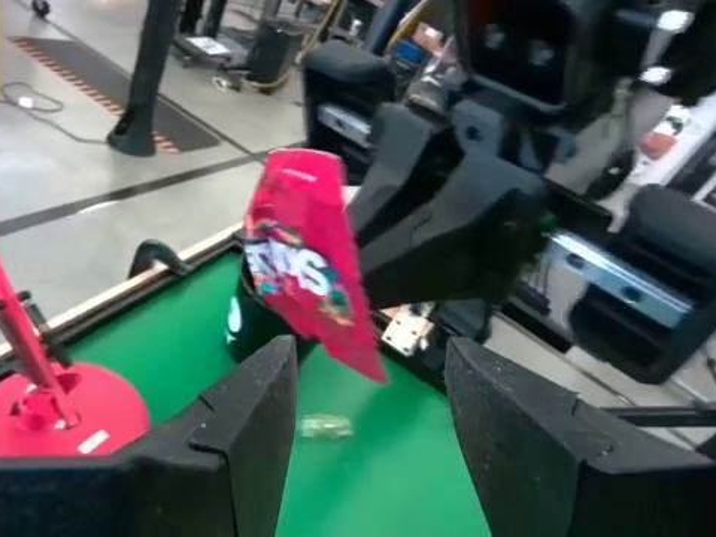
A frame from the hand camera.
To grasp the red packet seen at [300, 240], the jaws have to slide left.
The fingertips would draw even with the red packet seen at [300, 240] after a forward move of 2.8 centimetres.
